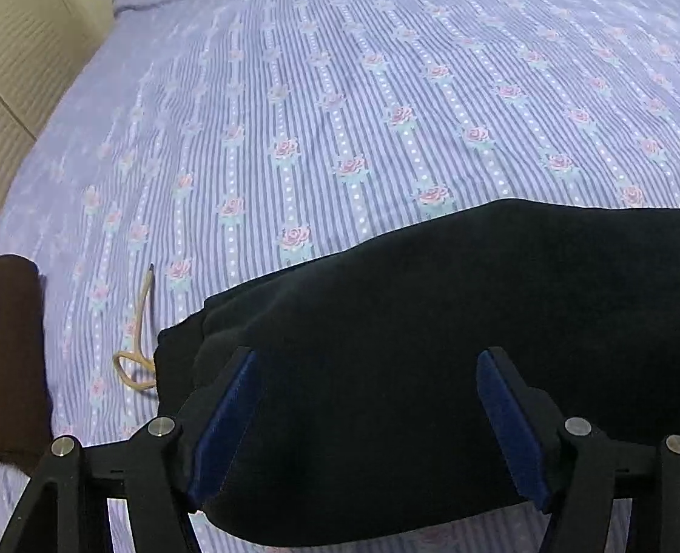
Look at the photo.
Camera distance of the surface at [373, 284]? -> The surface at [373, 284] appears at a camera distance of 191 millimeters.
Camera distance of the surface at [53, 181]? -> The surface at [53, 181] appears at a camera distance of 421 millimeters.
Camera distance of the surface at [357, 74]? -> The surface at [357, 74] appears at a camera distance of 323 millimeters.
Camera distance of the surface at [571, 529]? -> The surface at [571, 529] appears at a camera distance of 42 millimeters.
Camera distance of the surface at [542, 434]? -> The surface at [542, 434] appears at a camera distance of 68 millimeters.
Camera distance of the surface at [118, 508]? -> The surface at [118, 508] appears at a camera distance of 210 millimeters.
